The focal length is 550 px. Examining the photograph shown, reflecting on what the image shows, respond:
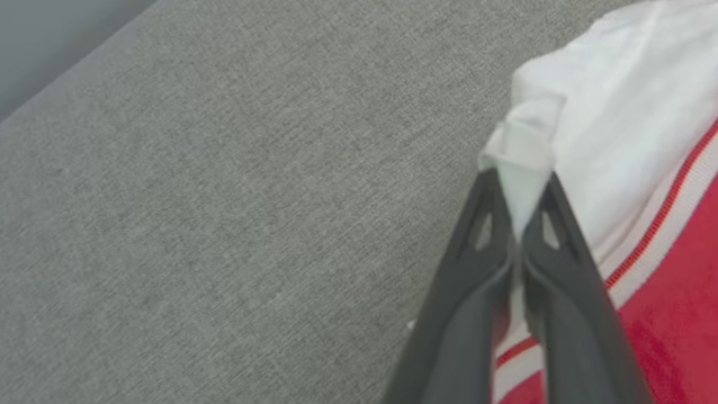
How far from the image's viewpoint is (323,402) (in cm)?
19.0

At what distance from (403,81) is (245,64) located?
66 mm

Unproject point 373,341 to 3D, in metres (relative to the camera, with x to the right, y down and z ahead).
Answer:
(0.005, 0.045, 0.188)

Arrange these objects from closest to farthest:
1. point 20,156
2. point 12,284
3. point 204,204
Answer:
point 204,204 → point 12,284 → point 20,156

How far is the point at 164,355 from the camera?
0.21m

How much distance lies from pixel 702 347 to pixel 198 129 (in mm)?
194

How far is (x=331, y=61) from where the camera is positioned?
8.45 inches

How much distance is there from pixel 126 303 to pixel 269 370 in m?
0.06

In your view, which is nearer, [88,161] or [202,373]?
[202,373]

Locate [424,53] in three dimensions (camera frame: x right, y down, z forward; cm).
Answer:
(2.4, -5.6, 20.2)

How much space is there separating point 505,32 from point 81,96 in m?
0.18

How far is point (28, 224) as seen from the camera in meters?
0.24

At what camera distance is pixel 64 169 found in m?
0.25

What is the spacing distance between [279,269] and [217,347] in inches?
1.26

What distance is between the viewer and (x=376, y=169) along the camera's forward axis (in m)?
0.20

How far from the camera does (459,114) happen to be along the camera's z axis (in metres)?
0.19

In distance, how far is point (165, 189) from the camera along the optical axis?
8.86 inches

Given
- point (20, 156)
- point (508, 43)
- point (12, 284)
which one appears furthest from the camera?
point (20, 156)

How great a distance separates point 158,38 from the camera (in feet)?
0.83

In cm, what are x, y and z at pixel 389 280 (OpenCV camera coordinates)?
(1.1, 2.6, 18.9)

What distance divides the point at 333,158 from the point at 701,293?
132 millimetres

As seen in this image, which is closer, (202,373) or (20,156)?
(202,373)
